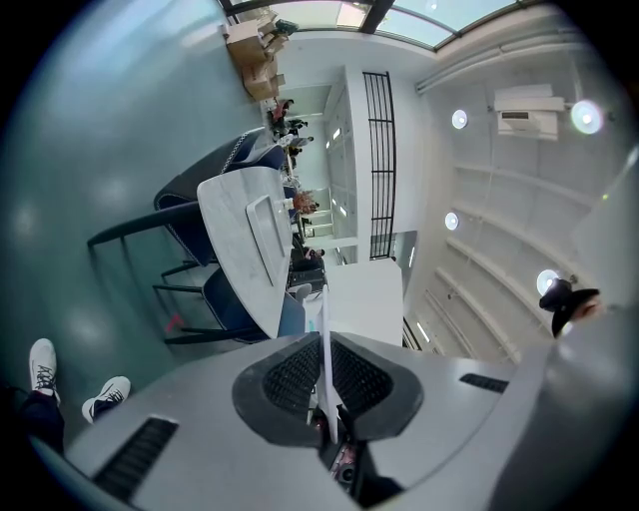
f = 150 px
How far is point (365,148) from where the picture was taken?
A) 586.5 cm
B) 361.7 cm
B
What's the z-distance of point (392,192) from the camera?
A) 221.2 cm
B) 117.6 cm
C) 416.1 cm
C
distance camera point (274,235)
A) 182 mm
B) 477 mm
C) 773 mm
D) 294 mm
C
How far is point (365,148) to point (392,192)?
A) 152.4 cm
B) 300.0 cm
A
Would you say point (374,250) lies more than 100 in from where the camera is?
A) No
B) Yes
B
